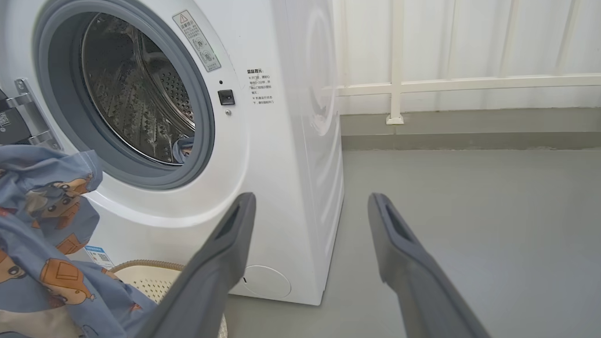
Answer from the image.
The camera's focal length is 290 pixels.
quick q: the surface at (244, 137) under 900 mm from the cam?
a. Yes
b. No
a. Yes
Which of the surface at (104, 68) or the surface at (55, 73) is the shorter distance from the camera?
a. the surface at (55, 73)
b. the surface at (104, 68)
a. the surface at (55, 73)
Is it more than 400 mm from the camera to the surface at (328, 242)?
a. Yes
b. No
a. Yes
